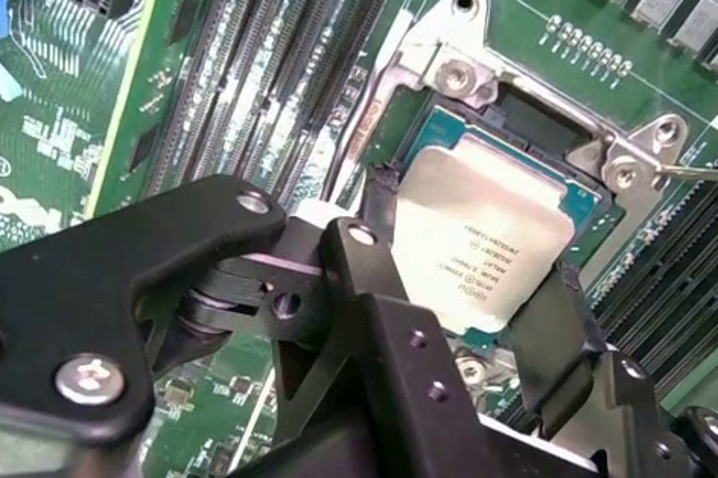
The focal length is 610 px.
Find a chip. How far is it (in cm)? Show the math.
Location: (486, 229)
Endpoints: (397, 191), (548, 272)
Size in pixels = sqrt((548 - 397)**2 + (272 - 191)**2) = 171 px
Physical size ~ 4.4 cm
Depth = focal length * physical size / size in pixels = 610 * 4.4 / 171 = 15.7 cm
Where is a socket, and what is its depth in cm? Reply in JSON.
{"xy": [531, 113], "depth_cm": 13.9}
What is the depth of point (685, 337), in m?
0.172
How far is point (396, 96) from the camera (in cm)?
13.7
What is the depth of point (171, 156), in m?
0.142
